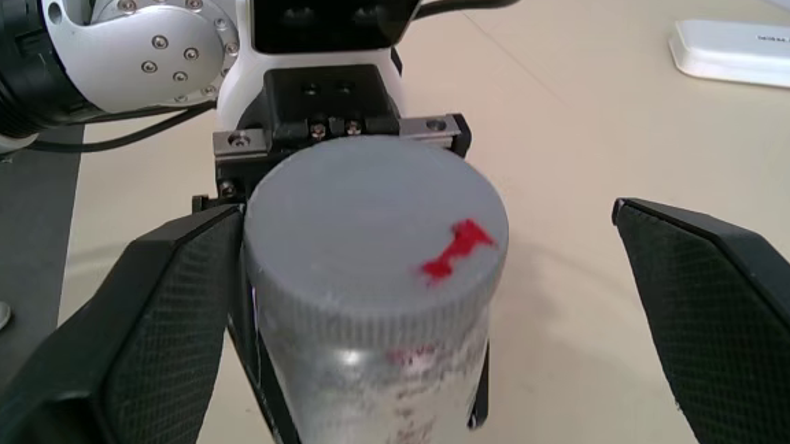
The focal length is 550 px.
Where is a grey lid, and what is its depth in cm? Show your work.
Position in the image: (349, 218)
Opposite edges: (246, 242), (506, 242)
Size in pixels = 506 - 246 = 260 px
Actual size ≈ 4.3 cm
Depth = focal length * actual size / size in pixels = 550 * 4.3 / 260 = 9.1 cm
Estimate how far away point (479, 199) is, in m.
0.099
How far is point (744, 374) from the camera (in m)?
0.067
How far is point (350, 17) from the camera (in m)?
0.137
